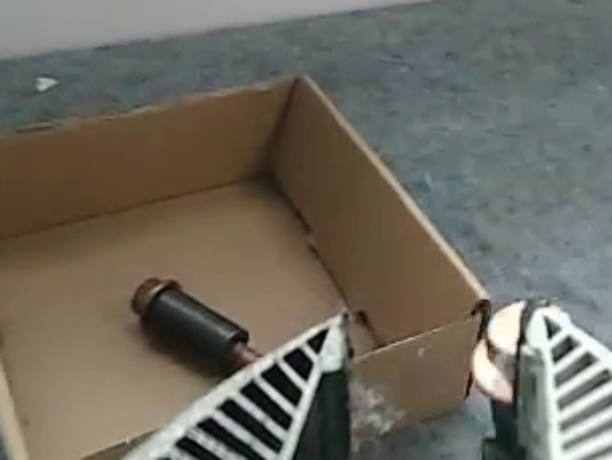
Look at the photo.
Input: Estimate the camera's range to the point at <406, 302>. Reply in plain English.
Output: The distance from the camera to the point at <406, 302> comes out to 33 centimeters.
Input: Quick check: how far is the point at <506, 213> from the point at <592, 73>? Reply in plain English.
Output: As the crow flies, the point at <506, 213> to the point at <592, 73> is 14 centimeters.
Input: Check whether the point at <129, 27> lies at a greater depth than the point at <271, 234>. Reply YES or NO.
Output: YES
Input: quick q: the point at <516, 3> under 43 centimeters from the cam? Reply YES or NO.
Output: NO
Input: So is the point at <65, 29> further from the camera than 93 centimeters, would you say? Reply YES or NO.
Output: NO
